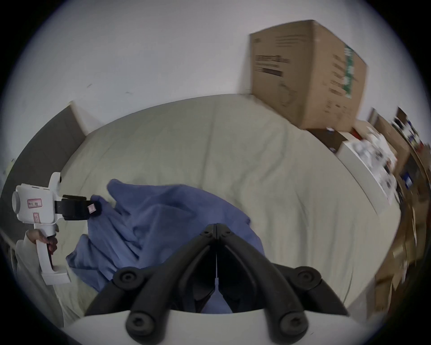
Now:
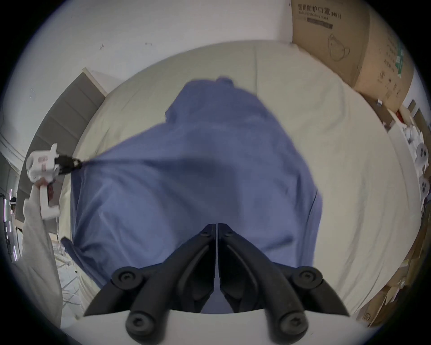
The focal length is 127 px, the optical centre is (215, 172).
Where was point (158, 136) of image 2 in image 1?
[134, 184]
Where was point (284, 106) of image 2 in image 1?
[229, 159]
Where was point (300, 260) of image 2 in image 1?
hidden
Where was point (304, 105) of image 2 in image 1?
[247, 155]
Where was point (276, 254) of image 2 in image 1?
hidden
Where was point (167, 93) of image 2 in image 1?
[141, 145]
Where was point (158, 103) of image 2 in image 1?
[134, 154]
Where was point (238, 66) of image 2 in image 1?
[200, 124]
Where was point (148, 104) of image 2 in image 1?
[126, 153]
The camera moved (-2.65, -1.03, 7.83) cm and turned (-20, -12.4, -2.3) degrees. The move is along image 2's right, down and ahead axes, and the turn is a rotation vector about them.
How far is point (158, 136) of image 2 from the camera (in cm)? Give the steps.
In image 1: (134, 184)
Lens distortion: too large to triangulate
Depth by eye ≈ 24.5 cm
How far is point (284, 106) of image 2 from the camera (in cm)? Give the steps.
In image 1: (229, 159)
Lens distortion: too large to triangulate
Depth by eye ≈ 20.5 cm
